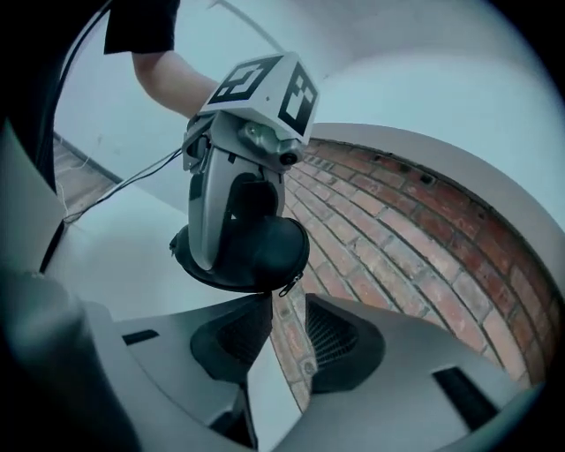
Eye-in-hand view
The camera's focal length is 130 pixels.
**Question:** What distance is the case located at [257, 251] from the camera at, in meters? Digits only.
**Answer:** 0.106

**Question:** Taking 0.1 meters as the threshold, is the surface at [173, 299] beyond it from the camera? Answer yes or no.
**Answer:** yes

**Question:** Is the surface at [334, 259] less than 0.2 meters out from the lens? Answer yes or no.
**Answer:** no

